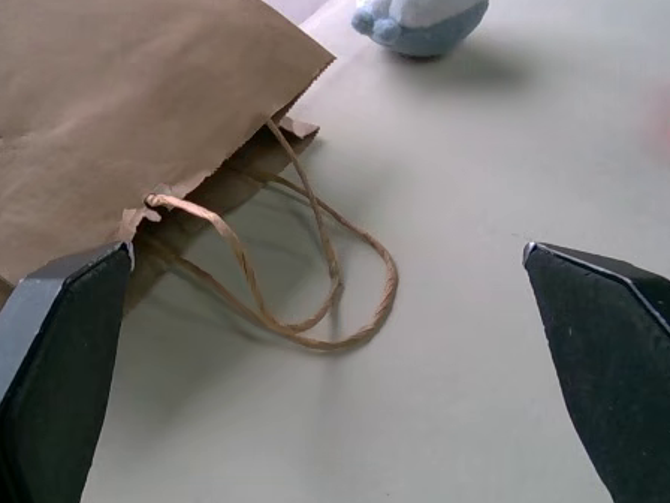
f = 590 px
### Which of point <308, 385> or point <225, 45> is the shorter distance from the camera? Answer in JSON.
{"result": "point <308, 385>"}

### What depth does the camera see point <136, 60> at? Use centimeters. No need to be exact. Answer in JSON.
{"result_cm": 28}

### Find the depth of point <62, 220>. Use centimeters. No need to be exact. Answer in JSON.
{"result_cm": 23}

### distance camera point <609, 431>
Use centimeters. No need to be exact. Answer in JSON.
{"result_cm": 8}

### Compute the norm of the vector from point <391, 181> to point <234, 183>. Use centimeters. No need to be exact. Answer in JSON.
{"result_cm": 9}

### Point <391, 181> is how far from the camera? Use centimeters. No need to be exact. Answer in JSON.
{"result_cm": 34}

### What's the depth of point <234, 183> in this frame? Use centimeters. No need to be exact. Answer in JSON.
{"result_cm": 32}

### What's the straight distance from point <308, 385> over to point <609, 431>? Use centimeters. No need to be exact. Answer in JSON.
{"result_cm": 18}

